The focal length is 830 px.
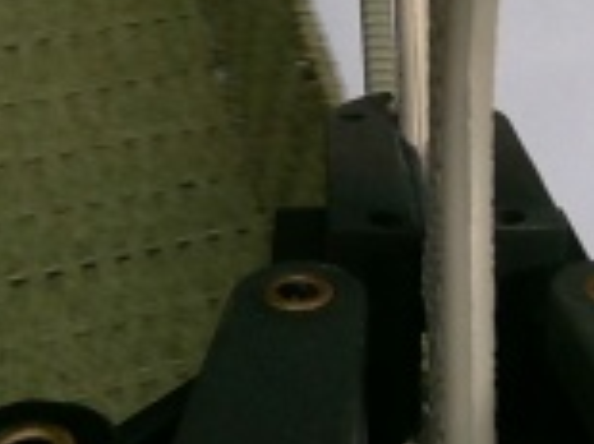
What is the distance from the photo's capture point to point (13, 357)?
11.55 inches

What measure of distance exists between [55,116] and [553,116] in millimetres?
212

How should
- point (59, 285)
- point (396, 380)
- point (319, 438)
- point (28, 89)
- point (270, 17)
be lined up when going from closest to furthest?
point (319, 438), point (396, 380), point (270, 17), point (59, 285), point (28, 89)

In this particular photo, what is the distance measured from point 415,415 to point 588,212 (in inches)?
11.05

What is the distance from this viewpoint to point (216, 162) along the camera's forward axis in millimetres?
329

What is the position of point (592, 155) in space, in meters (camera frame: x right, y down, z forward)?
(0.131, -0.030, 0.357)

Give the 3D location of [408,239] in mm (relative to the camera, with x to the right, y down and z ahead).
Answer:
(12, 2, 87)

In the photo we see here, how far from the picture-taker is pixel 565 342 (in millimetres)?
73

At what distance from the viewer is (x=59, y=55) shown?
341mm

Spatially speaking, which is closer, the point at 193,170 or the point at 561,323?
the point at 561,323

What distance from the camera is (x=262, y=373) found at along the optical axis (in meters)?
0.068

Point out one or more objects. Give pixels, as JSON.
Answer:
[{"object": "white clothes hanger", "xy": [457, 55]}]

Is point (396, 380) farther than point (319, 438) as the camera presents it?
Yes

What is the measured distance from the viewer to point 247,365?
69mm

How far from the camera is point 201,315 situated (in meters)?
0.306

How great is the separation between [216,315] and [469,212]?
0.794 feet

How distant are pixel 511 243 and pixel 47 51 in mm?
292

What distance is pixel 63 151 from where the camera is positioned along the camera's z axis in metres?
0.325
